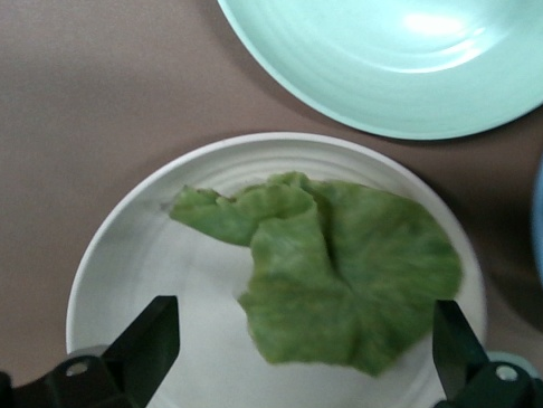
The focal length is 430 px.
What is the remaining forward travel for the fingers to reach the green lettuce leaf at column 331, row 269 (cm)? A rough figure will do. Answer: 5
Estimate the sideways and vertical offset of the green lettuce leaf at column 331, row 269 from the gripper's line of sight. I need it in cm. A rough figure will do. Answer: right by 1, up by 0
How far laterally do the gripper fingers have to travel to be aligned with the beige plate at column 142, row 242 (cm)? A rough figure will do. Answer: left by 8
